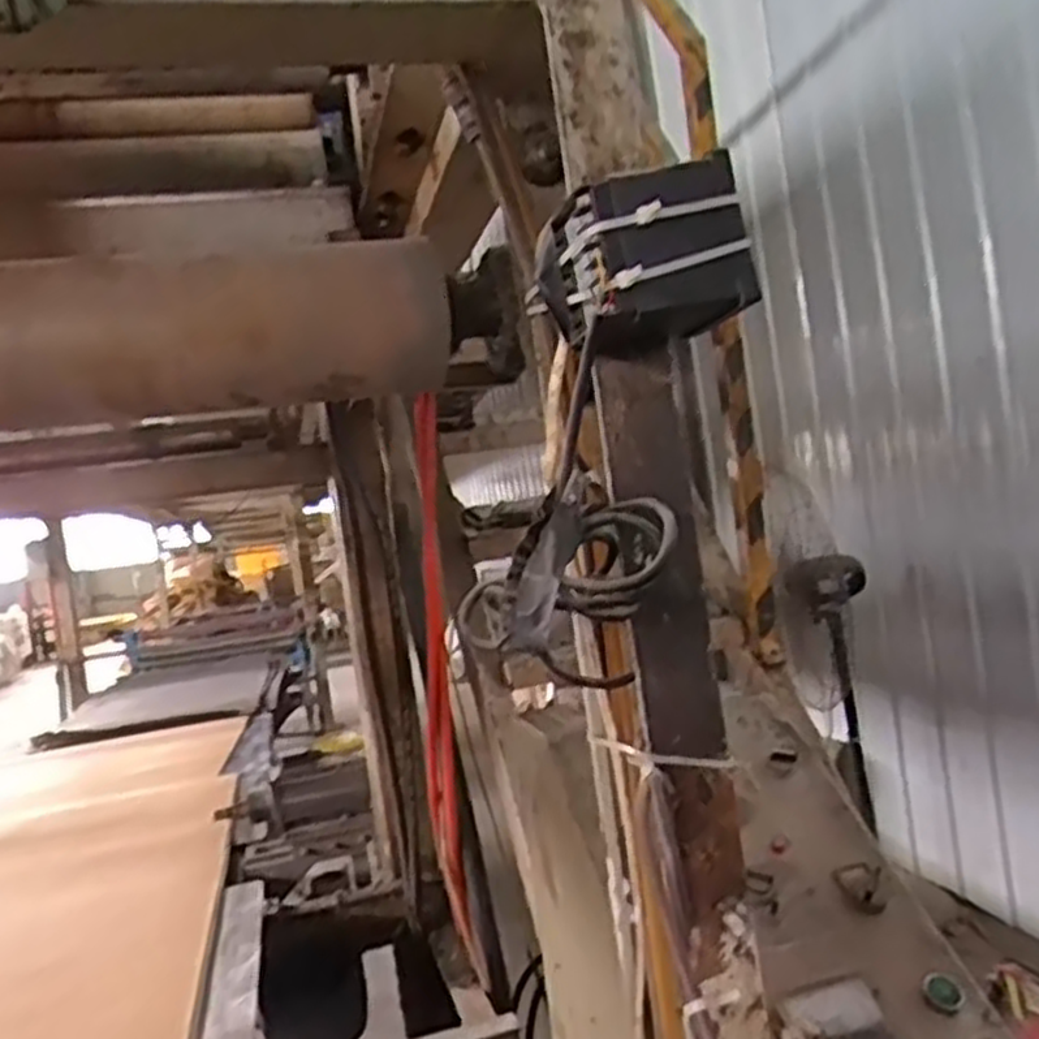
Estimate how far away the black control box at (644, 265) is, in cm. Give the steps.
Edge pixels: (527, 300), (752, 245)
True size ≈ 10.9 cm
Size in the image = sqrt((752 - 527)^2 + (300 - 245)^2) = 232 px
Focal length ≈ 940 px
Distance = focal length * true size / size in the image = 940 * 10.9 / 232 = 44.2 cm
